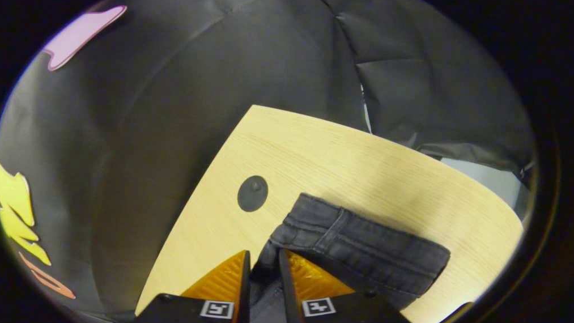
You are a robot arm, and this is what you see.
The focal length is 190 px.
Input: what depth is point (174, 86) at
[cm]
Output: Depth: 24.9 centimeters.
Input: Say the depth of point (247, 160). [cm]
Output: 30.2 centimeters or so.
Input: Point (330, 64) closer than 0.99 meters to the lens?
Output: Yep.
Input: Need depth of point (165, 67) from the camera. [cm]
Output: Close to 22.2 centimeters.
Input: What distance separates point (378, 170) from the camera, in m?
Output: Somewhere near 0.182 meters.
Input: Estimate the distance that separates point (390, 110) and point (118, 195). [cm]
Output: I'd say 92.2 centimeters.
